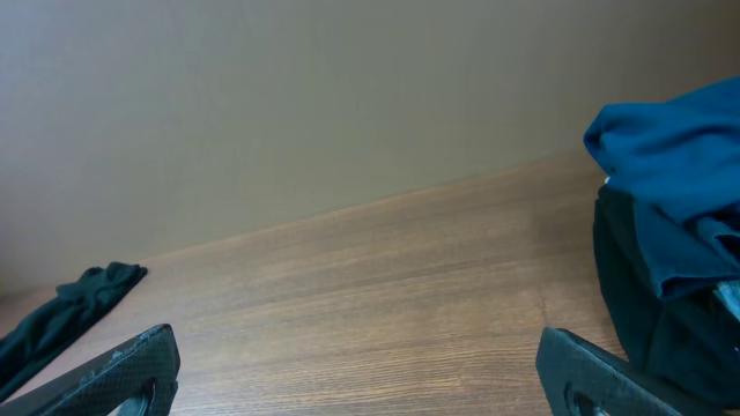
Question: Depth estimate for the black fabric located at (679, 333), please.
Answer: Depth: 243 mm.

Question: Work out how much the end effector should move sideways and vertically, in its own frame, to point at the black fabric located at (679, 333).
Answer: It's 204 mm to the right and 105 mm down.

